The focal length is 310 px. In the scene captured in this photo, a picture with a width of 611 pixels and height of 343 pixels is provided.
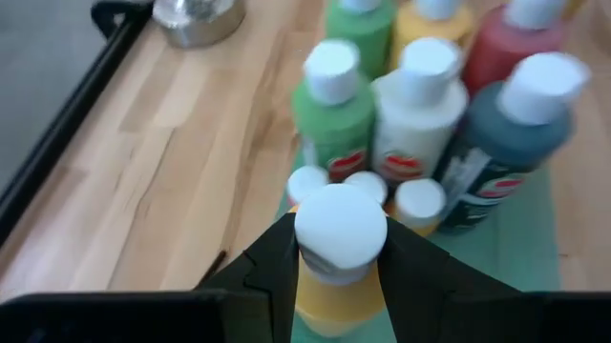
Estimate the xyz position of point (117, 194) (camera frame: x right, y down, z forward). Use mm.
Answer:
(-203, 22, 327)

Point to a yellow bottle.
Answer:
[334,287]

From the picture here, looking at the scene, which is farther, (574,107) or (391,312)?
(574,107)

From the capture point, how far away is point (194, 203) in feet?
1.02

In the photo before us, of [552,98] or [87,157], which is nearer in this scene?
[552,98]

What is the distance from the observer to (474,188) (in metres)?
0.20

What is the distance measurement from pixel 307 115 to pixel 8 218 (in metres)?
0.35

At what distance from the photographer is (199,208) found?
0.31 m

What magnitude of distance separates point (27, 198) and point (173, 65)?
230mm

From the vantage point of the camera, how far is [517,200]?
27.7 cm

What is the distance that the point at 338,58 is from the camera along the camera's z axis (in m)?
0.16

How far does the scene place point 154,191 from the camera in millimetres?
325

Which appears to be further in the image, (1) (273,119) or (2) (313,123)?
(1) (273,119)

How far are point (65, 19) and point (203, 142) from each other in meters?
2.48

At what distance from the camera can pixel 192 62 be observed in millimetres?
417

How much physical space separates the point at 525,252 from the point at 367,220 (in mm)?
240

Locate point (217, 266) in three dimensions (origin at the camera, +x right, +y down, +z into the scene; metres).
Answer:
(-0.082, 0.083, 0.278)

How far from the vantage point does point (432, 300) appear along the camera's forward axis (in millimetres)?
64
